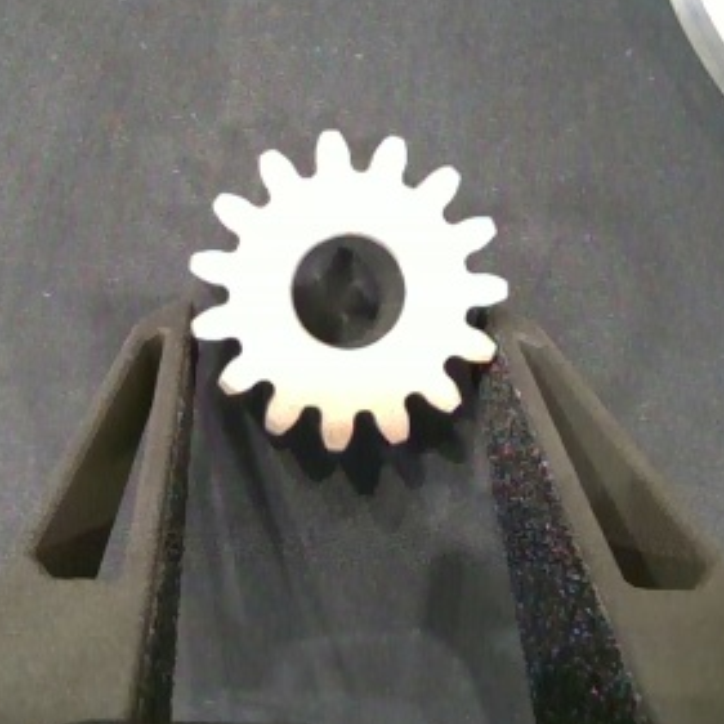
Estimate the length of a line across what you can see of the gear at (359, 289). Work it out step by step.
Actual span ≈ 3.7 cm
Edges: (231, 295), (507, 283)
Span in pixels = √((507 − 231)² + (295 − 283)²) = 276 px
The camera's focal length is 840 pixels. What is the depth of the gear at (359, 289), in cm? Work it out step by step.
Distance = focal length × actual span ÷ span in pixels = 840 × 3.7 ÷ 276 = 11.3 cm
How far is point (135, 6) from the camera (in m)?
0.133
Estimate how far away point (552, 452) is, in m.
0.092
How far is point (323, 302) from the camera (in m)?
0.133
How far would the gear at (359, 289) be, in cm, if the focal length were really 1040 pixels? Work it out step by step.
Distance = focal length × actual span ÷ span in pixels = 1040 × 3.7 ÷ 276 = 13.9 cm
